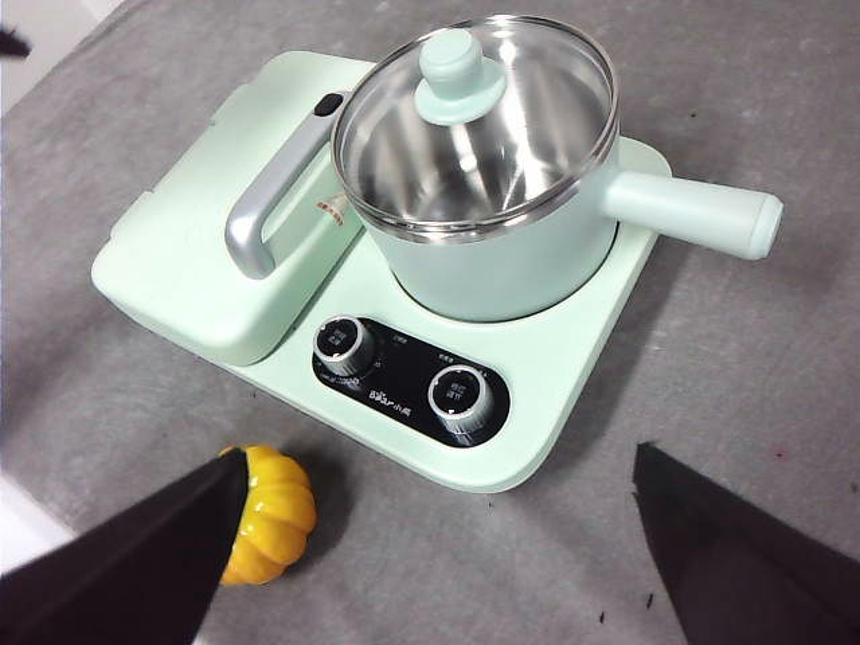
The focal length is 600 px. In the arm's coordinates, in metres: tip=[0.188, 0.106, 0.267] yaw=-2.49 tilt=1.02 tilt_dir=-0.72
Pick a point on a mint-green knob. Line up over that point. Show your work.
Mint-green knob: pixel (464, 83)
Going straight down, the gripper lands at: (584, 644)
Gap right in the image ≈ -0.008 m
Gap up in the image ≈ 0.221 m
Image right, in the arm's axes = (cos(yaw), sin(yaw)) = (cos(-2.49), sin(-2.49)) = (-0.795, -0.606)
Image up, in the arm's axes = (-sin(yaw), cos(yaw)) = (0.606, -0.795)
Move = gap right · image right + gap up · image up = -0.008 · (-0.795, -0.606) + 0.221 · (0.606, -0.795) = (0.140, -0.171) m
New position = tip + move = (0.188, 0.106) + (0.140, -0.171) = (0.328, -0.065) m
Length of the move = √(0.140² + (-0.171)²) = 0.221 m
Already lined up (within 0.02 m)? 0.221 ≥ 0.02, so no
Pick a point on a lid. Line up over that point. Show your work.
Lid: pixel (473, 131)
Going straight down, the gripper lands at: (584, 644)
Gap right in the image ≈ -0.010 m
Gap up in the image ≈ 0.213 m
Image right, in the arm's axes = (cos(yaw), sin(yaw)) = (cos(-2.49), sin(-2.49)) = (-0.795, -0.606)
Image up, in the arm's axes = (-sin(yaw), cos(yaw)) = (0.606, -0.795)
Move = gap right · image right + gap up · image up = -0.010 · (-0.795, -0.606) + 0.213 · (0.606, -0.795) = (0.137, -0.163) m
New position = tip + move = (0.188, 0.106) + (0.137, -0.163) = (0.325, -0.057) m
Length of the move = √(0.137² + (-0.163)²) = 0.213 m
Already lined up (within 0.02 m)? 0.213 ≥ 0.02, so no
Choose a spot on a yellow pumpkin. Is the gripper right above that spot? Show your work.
Yellow pumpkin: pixel (278, 513)
Going straight down, the gripper lands at: (584, 644)
Gap right in the image ≈ -0.158 m
Gap up in the image ≈ 0.063 m
Image right, in the arm's axes = (cos(yaw), sin(yaw)) = (cos(-2.49), sin(-2.49)) = (-0.795, -0.606)
Image up, in the arm's axes = (-sin(yaw), cos(yaw)) = (0.606, -0.795)
Move = gap right · image right + gap up · image up = -0.158 · (-0.795, -0.606) + 0.063 · (0.606, -0.795) = (0.164, 0.046) m
New position = tip + move = (0.188, 0.106) + (0.164, 0.046) = (0.352, 0.152) m
Length of the move = √(0.164² + 0.046²) = 0.170 m
Lined up (within 0.02 m)? 0.170 ≥ 0.02, so no
